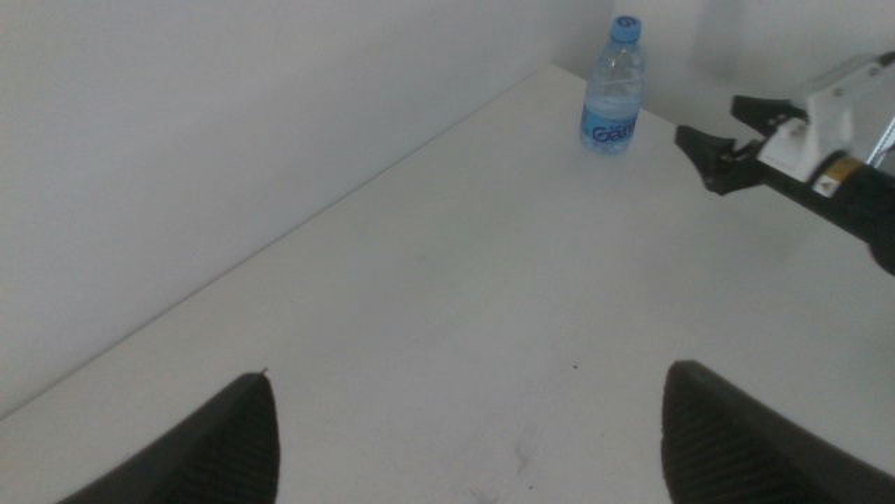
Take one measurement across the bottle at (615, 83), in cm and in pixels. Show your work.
Real size ≈ 5.9 cm
Endpoints: (589, 79), (642, 89)
Size in the image = √((642 - 589)² + (89 - 79)²) = 54 px
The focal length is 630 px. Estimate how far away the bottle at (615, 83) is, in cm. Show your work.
Distance from the camera = focal length × real size / size in the image = 630 × 5.9 / 54 = 68.8 cm
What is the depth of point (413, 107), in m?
0.752
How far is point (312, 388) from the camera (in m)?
0.607
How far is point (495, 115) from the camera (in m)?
0.856
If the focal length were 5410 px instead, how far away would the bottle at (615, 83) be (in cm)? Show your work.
Distance from the camera = focal length × real size / size in the image = 5410 × 5.9 / 54 = 591.1 cm
